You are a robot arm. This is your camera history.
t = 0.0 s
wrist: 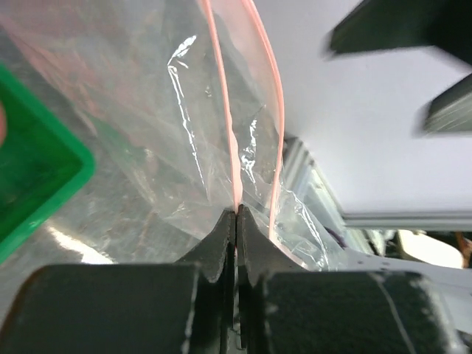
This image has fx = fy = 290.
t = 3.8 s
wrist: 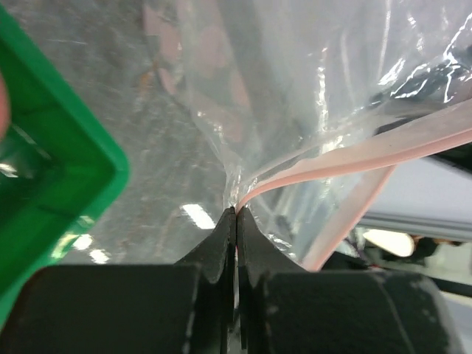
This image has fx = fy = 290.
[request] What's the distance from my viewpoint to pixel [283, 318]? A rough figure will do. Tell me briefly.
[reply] That's 3 centimeters.
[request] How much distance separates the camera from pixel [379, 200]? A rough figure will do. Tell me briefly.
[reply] That's 69 centimeters.
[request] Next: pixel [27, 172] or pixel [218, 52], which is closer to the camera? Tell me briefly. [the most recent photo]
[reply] Pixel [27, 172] is nearer the lens.
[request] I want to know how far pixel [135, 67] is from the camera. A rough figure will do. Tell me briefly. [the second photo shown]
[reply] 26 centimeters from the camera.
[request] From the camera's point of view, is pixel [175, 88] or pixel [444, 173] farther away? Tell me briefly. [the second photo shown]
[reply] Pixel [444, 173], I'd say.
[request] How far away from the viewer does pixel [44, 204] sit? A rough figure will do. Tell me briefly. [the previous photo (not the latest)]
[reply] 23 centimeters or so.
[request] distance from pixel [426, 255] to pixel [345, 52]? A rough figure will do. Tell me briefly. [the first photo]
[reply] Around 284 centimeters.
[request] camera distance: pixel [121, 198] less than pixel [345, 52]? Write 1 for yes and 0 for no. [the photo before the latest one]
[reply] 0
